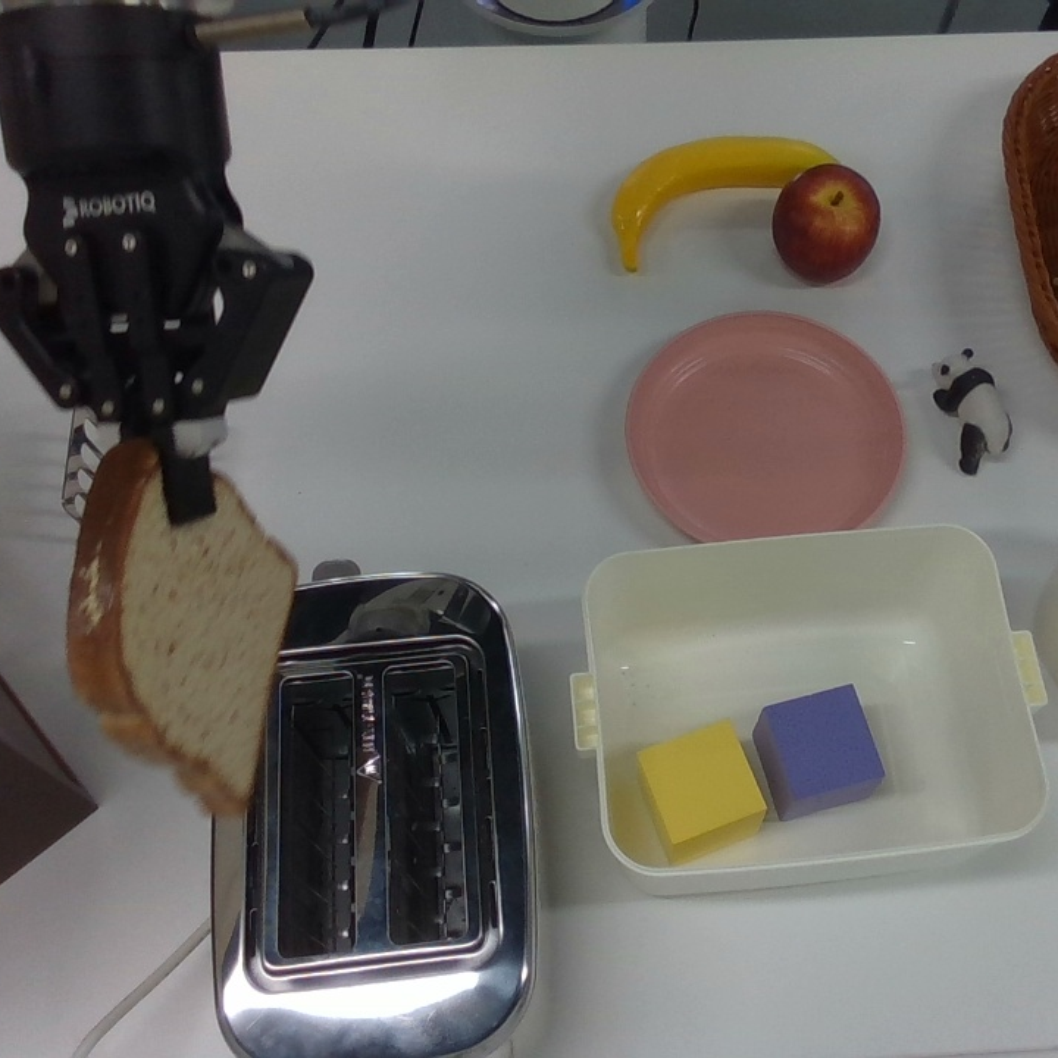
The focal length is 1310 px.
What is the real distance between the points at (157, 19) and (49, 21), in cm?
3.3
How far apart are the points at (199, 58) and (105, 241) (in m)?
0.071
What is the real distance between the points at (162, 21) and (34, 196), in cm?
8.3
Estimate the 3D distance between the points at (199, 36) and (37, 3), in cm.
5.2
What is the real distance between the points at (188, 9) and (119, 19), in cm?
3.2
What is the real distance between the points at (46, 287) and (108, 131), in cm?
8.3
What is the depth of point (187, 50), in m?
0.440
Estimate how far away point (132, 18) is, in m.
0.424
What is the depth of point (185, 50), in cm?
43.9
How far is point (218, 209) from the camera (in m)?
0.454
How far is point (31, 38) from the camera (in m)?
0.420
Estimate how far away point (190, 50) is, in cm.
44.1
